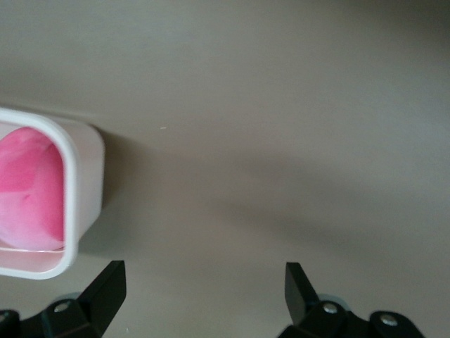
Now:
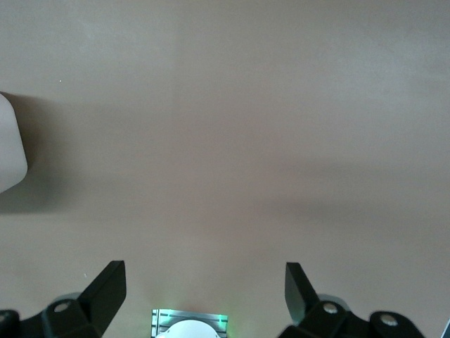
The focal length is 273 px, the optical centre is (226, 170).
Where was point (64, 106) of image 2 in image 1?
[160, 153]
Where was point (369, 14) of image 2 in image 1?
out of view
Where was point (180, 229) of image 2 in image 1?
[249, 302]
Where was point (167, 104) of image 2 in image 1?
[277, 175]
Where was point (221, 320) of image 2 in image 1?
out of view
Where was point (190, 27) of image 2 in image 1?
[327, 101]
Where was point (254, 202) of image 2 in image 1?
[337, 290]
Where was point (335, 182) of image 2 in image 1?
[429, 288]
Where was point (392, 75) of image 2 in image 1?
out of view
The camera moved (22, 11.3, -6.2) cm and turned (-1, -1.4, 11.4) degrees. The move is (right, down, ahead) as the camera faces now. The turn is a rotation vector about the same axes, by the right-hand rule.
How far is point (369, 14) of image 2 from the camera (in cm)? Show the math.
In image 1: out of view, so can't triangulate
Depth by eye: about 50.1 cm
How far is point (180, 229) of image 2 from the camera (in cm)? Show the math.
In image 1: (249, 302)
Lens distortion: small
Corrected for the turn = (249, 302) rotated by (1, 1.4, -11.4) degrees = (281, 289)
Shift in x = 281 - 180 = 101 px
Pixels from centre = 281 - 226 = 55 px
Depth = (focal length * move right - pixels from centre * move ahead) / shift = (273 * 22 - 55 * (-6.2)) / 101 = (6006 - (-341)) / 101 = 6347 / 101 = 62.8 cm
